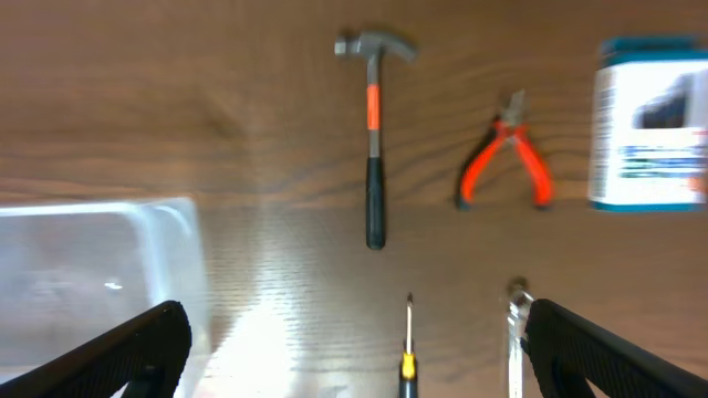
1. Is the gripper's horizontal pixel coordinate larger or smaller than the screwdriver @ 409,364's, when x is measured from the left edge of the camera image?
smaller
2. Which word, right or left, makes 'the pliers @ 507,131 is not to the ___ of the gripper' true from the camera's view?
left
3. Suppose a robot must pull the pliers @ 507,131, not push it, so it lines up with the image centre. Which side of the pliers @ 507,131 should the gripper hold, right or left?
left
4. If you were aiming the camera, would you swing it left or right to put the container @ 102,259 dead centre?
left
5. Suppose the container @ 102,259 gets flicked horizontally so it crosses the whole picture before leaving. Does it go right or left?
right
